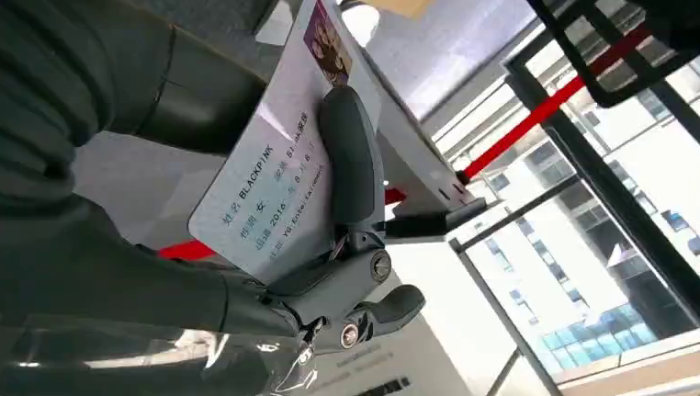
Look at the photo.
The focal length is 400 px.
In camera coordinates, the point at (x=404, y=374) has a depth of 326.6 cm.
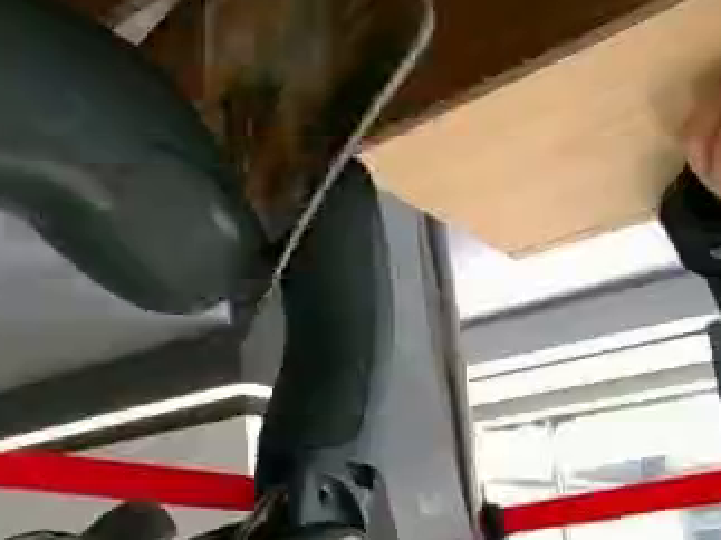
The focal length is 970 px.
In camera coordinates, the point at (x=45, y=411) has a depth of 392.0 cm.
